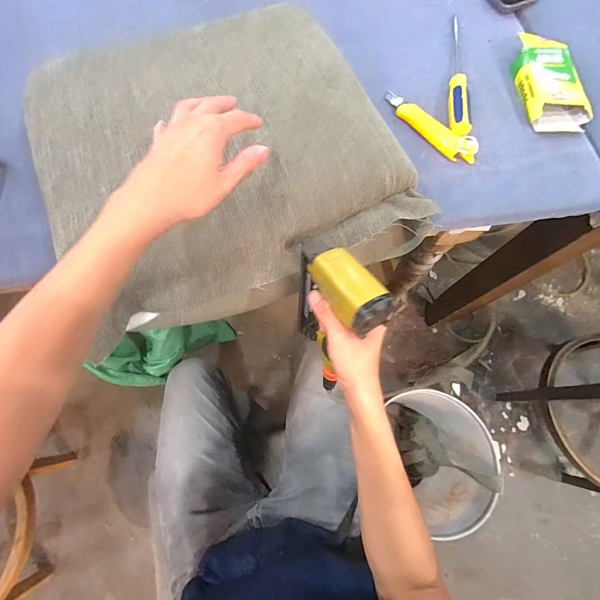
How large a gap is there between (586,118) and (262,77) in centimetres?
50.5

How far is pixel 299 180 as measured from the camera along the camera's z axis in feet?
1.254

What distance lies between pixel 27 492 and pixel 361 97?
1.150 metres

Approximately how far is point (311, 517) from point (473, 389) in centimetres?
89.2

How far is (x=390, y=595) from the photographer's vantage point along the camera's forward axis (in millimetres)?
326

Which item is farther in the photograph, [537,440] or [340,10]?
[537,440]

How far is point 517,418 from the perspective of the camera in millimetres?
1101

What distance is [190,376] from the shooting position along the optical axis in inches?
24.13

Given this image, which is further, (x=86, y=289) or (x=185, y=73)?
(x=185, y=73)

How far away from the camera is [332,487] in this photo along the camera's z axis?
510 mm

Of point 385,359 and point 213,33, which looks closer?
point 213,33

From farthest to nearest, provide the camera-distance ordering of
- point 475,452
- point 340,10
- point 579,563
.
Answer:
point 579,563, point 475,452, point 340,10

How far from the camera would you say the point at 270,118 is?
403 millimetres

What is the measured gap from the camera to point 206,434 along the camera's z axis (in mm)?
566

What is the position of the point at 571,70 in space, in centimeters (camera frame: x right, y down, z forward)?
(43.3, -36.7, 50.1)

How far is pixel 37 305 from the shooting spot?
0.223 metres

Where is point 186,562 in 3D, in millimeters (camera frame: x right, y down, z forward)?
(-178, 411, 491)

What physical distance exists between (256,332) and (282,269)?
802 millimetres

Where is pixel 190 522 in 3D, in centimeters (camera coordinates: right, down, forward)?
(-17.7, 35.8, 50.6)

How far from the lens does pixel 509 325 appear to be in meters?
1.221

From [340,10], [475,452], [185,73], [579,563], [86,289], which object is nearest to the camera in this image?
[86,289]

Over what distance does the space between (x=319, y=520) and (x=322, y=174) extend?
1.642 ft

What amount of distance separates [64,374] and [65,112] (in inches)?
14.00
